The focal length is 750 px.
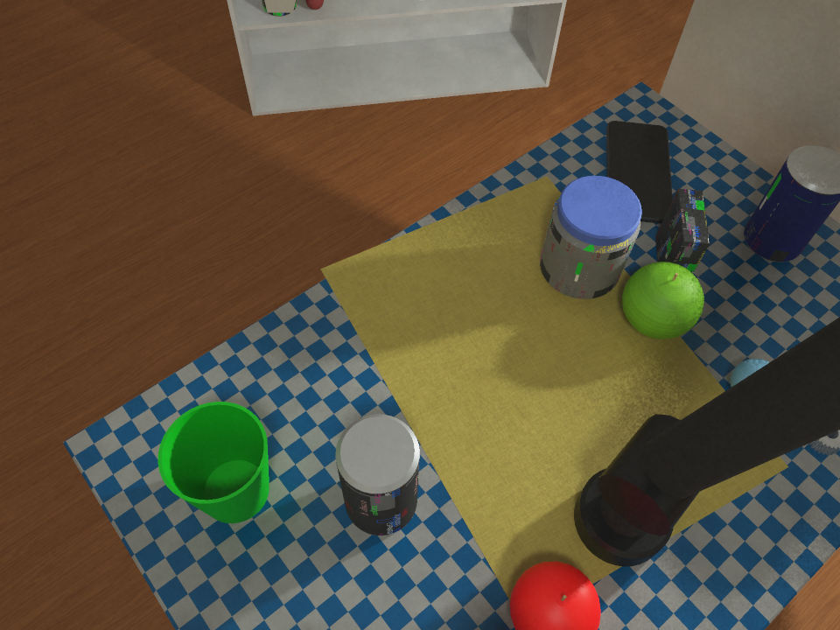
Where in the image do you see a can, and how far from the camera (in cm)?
[379,473], 57.2 cm

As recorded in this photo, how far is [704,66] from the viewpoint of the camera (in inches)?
39.48

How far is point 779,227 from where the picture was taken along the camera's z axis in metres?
0.796

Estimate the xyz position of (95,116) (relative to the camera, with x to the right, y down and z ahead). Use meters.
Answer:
(-0.855, -0.523, 1.969)

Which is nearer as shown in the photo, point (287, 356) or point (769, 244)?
point (287, 356)

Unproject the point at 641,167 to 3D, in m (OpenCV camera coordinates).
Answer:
(0.268, -0.178, 0.902)

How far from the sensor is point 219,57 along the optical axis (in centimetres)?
210.3

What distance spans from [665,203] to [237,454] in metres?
0.555

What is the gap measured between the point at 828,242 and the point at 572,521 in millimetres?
462

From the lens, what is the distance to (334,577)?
25.54 inches

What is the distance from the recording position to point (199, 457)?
66.4 cm

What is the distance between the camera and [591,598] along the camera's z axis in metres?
0.588

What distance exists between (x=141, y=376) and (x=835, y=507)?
51.44 inches

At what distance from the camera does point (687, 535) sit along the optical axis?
0.674 metres

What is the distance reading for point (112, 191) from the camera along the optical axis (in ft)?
6.017

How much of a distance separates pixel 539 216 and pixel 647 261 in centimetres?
13.2

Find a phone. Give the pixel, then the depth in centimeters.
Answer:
(641,164), 90.4 centimeters

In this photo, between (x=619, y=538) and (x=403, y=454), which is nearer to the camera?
(x=403, y=454)

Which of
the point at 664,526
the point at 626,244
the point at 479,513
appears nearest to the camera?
the point at 664,526
